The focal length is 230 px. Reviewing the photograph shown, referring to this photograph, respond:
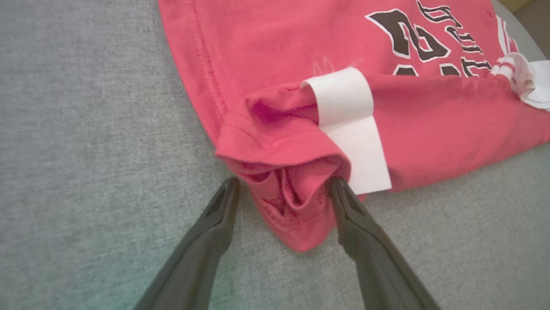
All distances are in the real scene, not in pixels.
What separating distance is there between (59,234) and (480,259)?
0.226 metres

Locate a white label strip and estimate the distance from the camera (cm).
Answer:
[349,122], 10.7 cm

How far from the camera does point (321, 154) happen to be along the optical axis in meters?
0.092

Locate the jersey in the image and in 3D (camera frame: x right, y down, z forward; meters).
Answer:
(264, 40), at (-0.006, -0.063, 0.131)

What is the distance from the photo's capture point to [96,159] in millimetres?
89

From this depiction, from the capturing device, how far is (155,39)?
0.381 ft

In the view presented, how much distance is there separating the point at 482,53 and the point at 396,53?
0.147 m

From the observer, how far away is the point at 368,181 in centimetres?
10.3

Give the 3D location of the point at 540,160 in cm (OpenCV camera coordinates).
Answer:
(27.2, 0.5, 21.7)

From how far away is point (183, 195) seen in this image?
95mm

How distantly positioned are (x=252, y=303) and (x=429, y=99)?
163mm

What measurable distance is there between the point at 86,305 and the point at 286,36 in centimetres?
15.1

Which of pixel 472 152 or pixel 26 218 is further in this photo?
pixel 472 152

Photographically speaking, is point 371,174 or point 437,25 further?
point 437,25

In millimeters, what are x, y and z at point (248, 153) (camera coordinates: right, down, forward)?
(-10, -1, 91)

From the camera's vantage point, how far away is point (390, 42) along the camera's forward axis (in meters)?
0.156

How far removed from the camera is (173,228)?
90 millimetres

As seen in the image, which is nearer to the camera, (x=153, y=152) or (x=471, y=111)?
(x=153, y=152)

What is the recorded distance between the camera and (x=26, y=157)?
82mm
